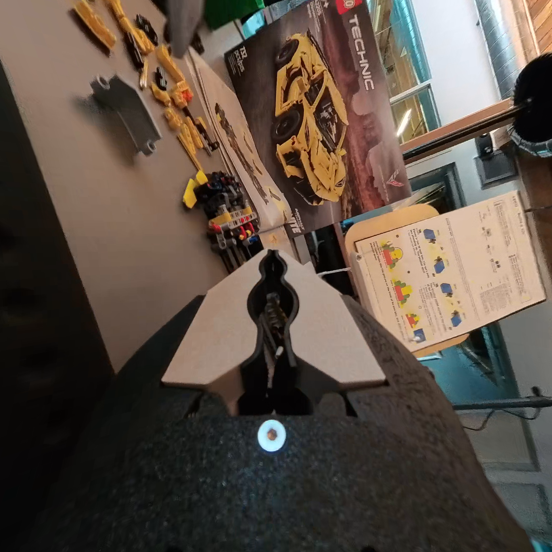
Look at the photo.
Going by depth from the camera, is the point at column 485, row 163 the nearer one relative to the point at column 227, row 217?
no
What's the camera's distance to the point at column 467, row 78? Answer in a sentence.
That's 2.9 meters.
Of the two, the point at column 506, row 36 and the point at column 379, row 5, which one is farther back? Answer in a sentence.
The point at column 379, row 5 is farther.
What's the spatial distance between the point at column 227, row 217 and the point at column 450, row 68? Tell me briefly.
Straight line: 4.5 meters.
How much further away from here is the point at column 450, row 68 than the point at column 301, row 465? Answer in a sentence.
The point at column 450, row 68 is farther by 2.9 meters.
